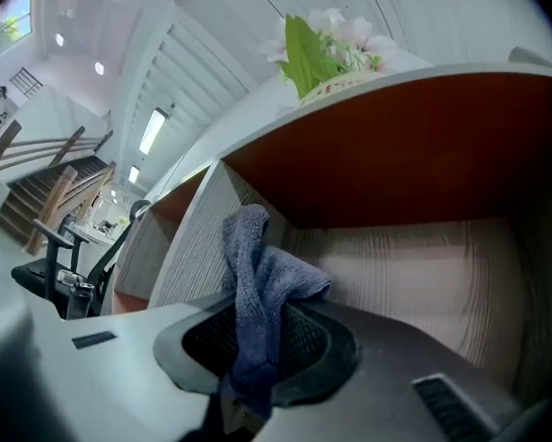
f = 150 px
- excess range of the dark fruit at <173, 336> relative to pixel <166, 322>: dark fruit not found
